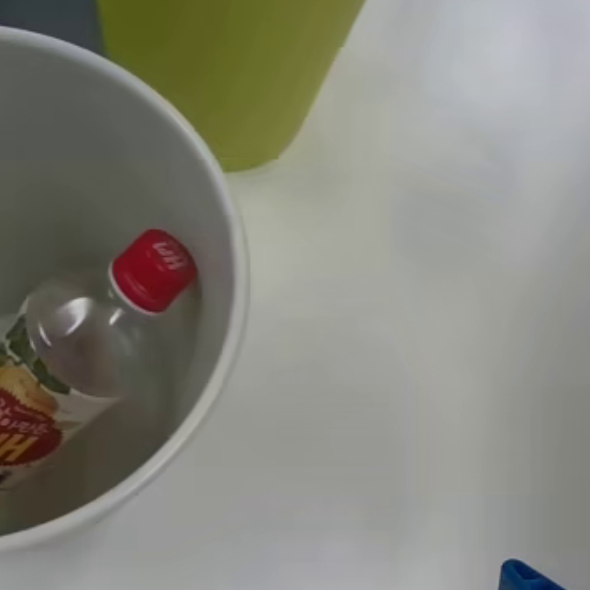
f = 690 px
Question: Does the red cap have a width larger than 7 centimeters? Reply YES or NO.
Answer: NO

